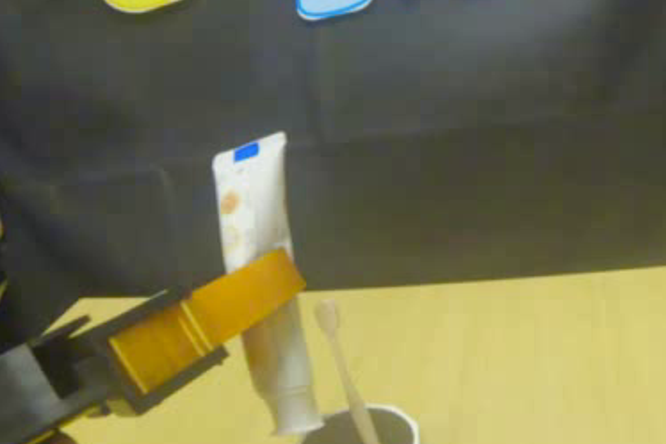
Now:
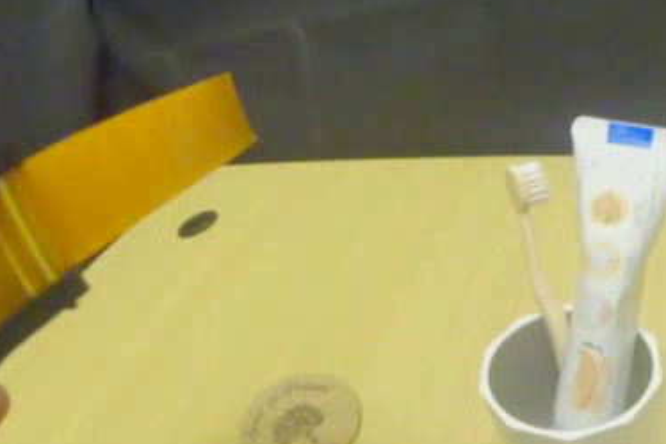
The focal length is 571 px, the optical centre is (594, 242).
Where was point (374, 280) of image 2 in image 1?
[233, 397]
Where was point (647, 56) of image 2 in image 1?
[453, 190]
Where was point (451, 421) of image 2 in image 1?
out of view
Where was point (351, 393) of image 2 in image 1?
out of view
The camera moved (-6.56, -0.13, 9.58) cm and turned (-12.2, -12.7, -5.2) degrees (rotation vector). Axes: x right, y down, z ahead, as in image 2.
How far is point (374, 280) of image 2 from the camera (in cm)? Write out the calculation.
Match in image 1: (233, 397)
Lens distortion: too large to triangulate
Estimated depth ≈ 46.1 cm
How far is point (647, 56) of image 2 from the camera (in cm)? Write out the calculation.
Match in image 1: (453, 190)
Lens distortion: too large to triangulate
Estimated depth ≈ 59.0 cm
